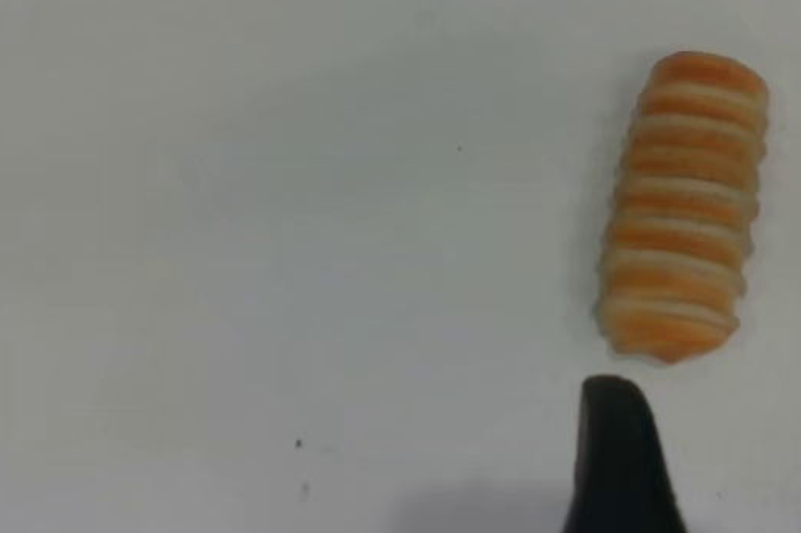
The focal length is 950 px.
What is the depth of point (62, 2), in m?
0.540
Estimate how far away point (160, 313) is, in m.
0.475
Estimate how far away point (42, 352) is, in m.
0.474
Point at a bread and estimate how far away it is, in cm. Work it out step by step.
Pixel: (685, 203)
Endpoints: (658, 360), (709, 54)
Size in pixels = sqrt((709 - 658)^2 + (360 - 54)^2) = 310 px
Physical size: about 14.7 cm
Distance from the camera = focal length * physical size / size in pixels = 950 * 14.7 / 310 = 45.0 cm
